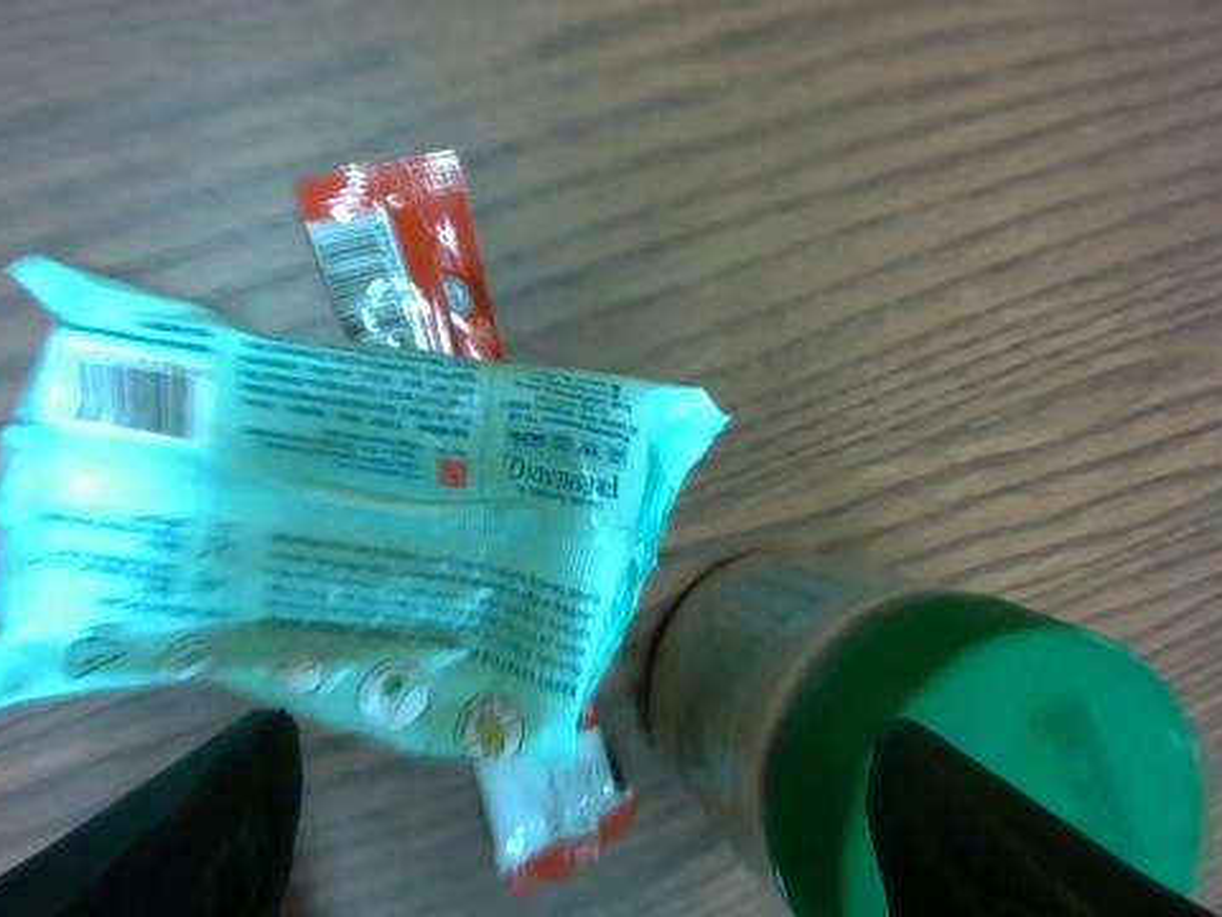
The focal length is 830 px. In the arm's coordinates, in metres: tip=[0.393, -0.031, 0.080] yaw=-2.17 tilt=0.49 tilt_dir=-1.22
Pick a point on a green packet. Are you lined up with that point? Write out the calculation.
Green packet: at (329, 526)
Going straight down, the gripper lands at: (505, 647)
Error right in the image ≈ -0.029 m
Error up in the image ≈ 0.020 m
Image right, in the arm's axes = (cos(yaw), sin(yaw)) = (cos(-2.17), sin(-2.17)) = (-0.564, -0.826)
Image up, in the arm's axes = (-sin(yaw), cos(yaw)) = (0.826, -0.564)
Move = error right * image right + error up * image up = -0.029 * (-0.564, -0.826) + 0.020 * (0.826, -0.564) = (0.033, 0.013) m
Target = tip + move = (0.393, -0.031) + (0.033, 0.013) = (0.426, -0.018) m
Length of the move = sqrt(0.033^2 + 0.013^2) = 0.035 m
Lined up (within 0.02 m)? 0.035 >= 0.02, so no
